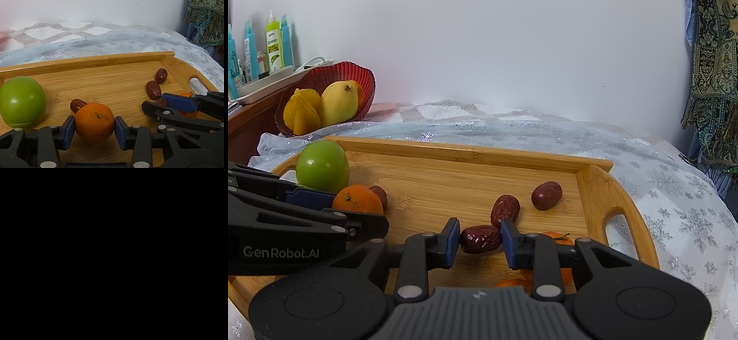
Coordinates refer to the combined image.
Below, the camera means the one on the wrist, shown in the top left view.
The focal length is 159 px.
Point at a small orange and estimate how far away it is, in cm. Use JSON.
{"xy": [94, 122], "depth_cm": 13.6}
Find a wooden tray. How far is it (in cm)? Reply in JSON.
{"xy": [75, 66], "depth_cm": 26.2}
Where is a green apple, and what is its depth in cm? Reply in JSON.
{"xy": [21, 103], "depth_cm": 14.6}
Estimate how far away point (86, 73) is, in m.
0.26
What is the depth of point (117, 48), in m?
0.36
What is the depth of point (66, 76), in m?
0.25
